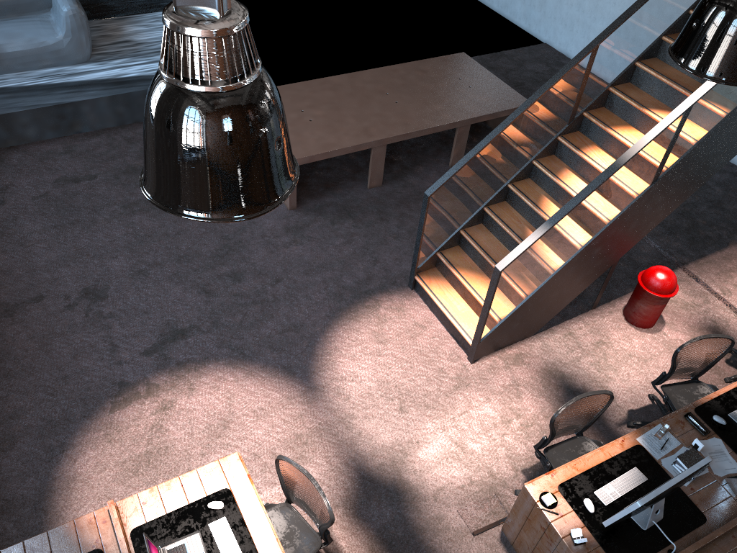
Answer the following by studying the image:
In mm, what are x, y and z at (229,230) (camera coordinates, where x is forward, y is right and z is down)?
(7482, -1624, -544)

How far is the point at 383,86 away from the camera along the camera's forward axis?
28.7 feet

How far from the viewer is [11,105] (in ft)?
26.8

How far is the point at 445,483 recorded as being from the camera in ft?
17.7

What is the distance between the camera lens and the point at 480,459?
5.56 meters

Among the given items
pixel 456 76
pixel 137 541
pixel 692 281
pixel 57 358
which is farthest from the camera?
pixel 456 76

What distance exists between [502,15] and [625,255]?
23.4 feet

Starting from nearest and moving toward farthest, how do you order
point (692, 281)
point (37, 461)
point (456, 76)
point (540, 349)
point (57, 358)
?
point (37, 461) < point (57, 358) < point (540, 349) < point (692, 281) < point (456, 76)

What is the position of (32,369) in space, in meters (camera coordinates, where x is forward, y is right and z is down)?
(5.87, -3.09, 0.85)

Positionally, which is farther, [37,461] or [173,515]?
[37,461]

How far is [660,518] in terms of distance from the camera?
4.45 m

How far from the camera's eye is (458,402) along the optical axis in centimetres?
599

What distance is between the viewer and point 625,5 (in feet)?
33.7

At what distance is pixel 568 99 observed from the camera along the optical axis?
626cm

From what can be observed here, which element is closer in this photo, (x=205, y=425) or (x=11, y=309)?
(x=205, y=425)

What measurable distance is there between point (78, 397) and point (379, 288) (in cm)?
314

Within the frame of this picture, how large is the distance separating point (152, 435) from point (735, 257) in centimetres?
698

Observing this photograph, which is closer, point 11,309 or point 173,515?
point 173,515

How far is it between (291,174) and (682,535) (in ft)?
13.5

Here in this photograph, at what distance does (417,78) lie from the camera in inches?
354

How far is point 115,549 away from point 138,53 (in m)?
7.56

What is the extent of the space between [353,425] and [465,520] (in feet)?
4.12

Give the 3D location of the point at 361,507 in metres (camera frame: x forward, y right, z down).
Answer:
(5.17, -0.06, 1.87)
